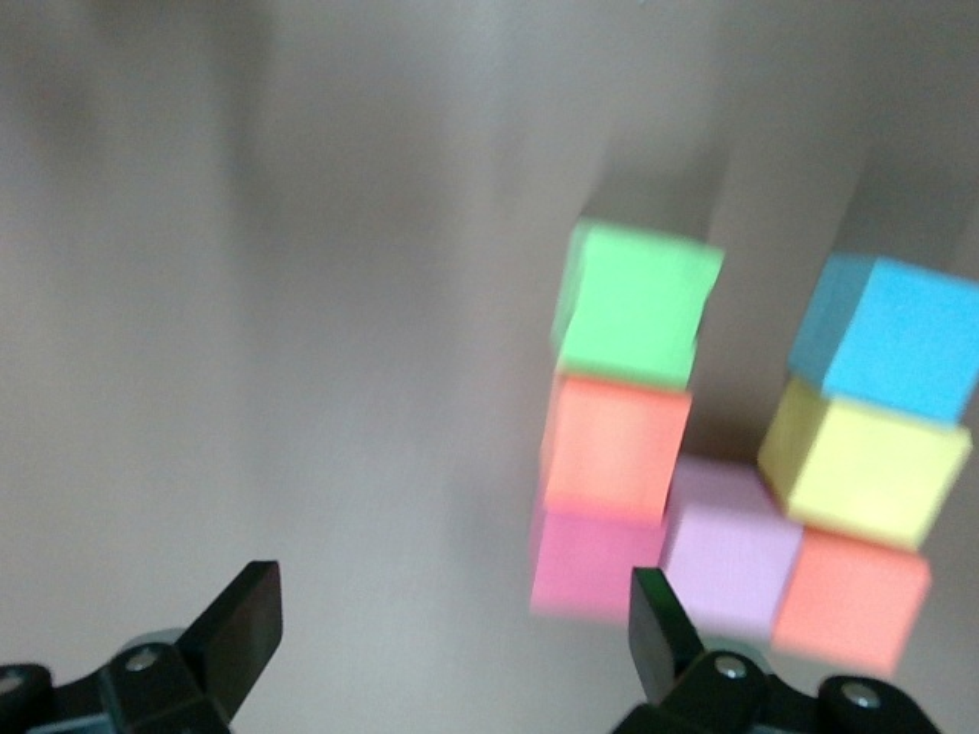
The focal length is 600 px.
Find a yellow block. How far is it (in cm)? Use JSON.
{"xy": [851, 467], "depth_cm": 27.3}
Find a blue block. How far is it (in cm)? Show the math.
Position in the image: (889, 332)
Opposite edges: (875, 403), (908, 265)
Size in pixels = √((908 - 875)² + (403 - 265)²) = 142 px
Physical size ≈ 6.1 cm
Distance = focal length × physical size / size in pixels = 600 × 6.1 / 142 = 25.8 cm
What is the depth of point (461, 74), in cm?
28.8
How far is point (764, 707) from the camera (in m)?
0.10
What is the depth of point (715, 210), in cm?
30.1
